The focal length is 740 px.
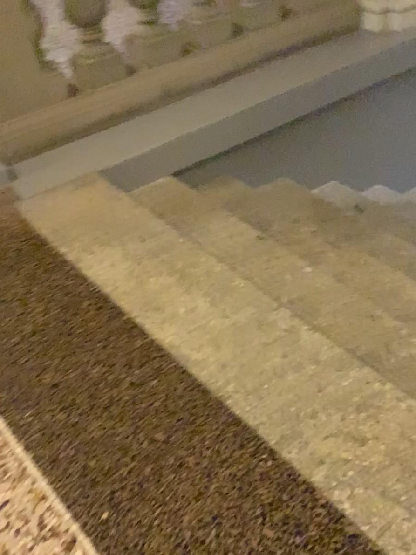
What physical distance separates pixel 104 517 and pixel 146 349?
0.55m

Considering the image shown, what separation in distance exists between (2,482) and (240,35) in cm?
248

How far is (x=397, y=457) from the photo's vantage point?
1.64 meters

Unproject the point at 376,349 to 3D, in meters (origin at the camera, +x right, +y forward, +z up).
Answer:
(0.49, 2.14, -0.21)

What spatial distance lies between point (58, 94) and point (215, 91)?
0.71 metres

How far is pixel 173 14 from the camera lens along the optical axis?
437 cm

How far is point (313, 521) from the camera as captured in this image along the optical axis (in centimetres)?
153

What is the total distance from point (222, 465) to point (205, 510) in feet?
0.43

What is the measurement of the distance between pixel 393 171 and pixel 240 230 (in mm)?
1677

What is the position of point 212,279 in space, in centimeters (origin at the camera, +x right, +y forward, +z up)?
(1, 224, -1)

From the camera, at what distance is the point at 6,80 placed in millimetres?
2872

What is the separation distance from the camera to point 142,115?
326 centimetres

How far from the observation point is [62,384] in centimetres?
196

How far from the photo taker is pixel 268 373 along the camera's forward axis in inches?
75.2

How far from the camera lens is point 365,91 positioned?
373 centimetres

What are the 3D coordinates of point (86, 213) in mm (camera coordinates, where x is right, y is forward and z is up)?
(-432, 2675, 227)

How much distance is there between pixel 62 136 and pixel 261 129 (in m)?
0.89

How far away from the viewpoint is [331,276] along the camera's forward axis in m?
2.57
